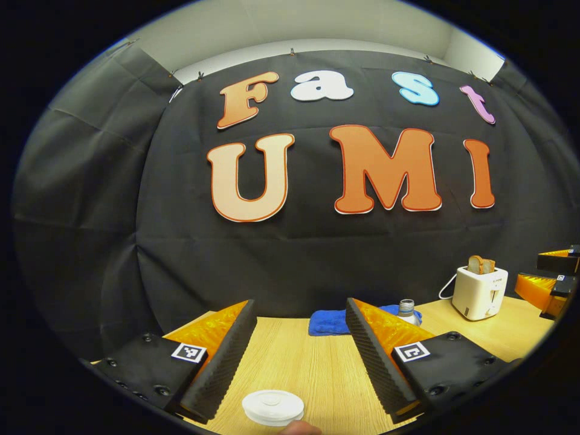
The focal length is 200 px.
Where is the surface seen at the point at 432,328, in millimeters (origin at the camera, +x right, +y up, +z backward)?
(412, -366, -355)

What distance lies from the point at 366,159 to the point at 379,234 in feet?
0.860

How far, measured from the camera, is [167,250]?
601 mm

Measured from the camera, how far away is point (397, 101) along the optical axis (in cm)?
52.5

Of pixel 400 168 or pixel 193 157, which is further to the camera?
pixel 193 157

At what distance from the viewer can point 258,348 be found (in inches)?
15.21

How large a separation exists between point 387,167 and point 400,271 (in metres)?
0.372

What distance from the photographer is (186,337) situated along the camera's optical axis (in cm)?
7.9

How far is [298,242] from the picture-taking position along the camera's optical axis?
1.898 ft

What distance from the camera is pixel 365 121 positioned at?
54.8 cm

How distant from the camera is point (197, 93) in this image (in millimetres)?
670

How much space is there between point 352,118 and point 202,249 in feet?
2.374

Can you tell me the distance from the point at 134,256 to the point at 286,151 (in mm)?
716

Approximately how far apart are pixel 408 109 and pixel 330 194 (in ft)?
1.651

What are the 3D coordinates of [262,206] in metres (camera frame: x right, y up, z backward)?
(-0.085, 0.037, -0.592)

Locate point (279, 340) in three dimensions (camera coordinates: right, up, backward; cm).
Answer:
(-3.3, -38.8, -43.7)

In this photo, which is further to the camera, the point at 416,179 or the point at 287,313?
the point at 287,313

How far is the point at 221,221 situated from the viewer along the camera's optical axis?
61.2 cm

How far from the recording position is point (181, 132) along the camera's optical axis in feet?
2.127

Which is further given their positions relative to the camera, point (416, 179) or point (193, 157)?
point (193, 157)

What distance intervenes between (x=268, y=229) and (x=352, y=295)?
0.364m
